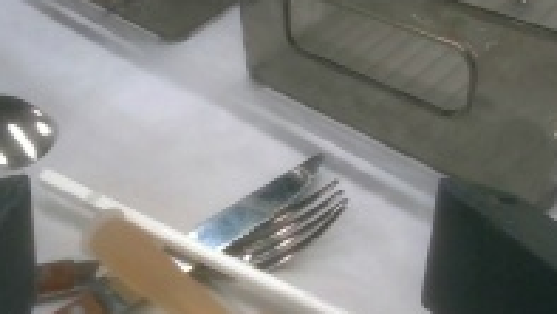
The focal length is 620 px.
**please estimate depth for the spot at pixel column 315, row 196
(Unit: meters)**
0.25 meters.

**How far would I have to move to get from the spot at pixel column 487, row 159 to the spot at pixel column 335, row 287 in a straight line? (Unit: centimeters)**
7 centimeters.

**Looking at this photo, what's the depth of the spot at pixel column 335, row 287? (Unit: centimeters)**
22 centimeters.

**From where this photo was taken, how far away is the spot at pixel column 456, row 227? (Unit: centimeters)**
10 centimeters.

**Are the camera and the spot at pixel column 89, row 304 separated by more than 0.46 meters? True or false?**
False.

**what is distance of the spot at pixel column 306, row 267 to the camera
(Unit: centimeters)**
23 centimeters.

